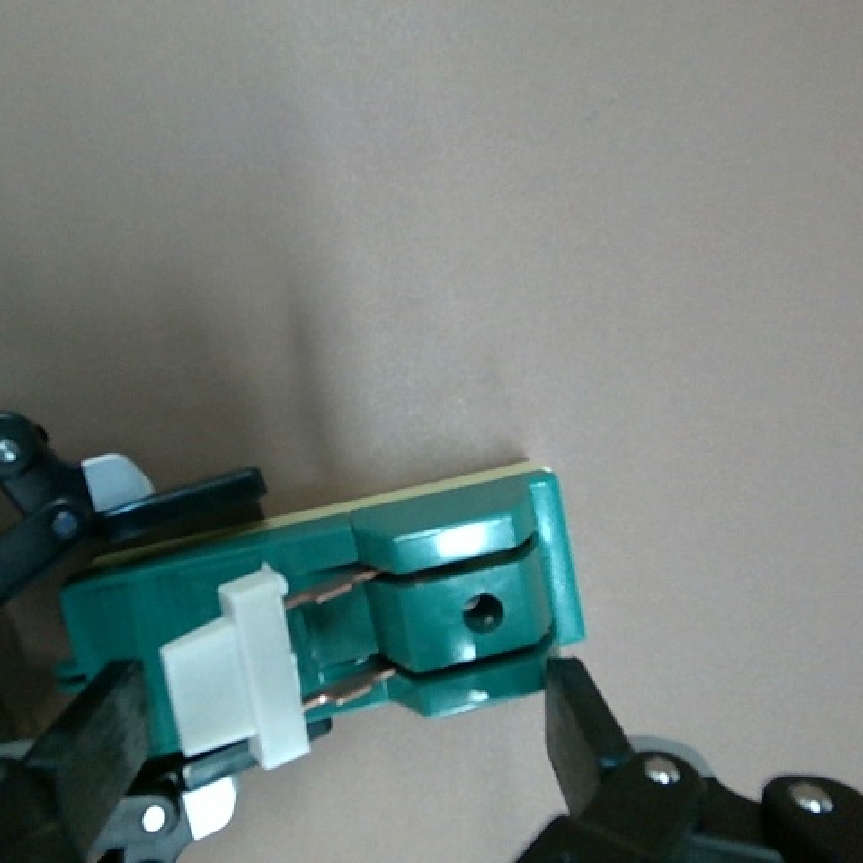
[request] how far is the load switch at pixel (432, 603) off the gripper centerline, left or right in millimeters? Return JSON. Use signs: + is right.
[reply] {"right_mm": 19}
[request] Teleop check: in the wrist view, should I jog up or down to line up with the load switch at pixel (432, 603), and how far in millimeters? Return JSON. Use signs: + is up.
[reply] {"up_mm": 26}
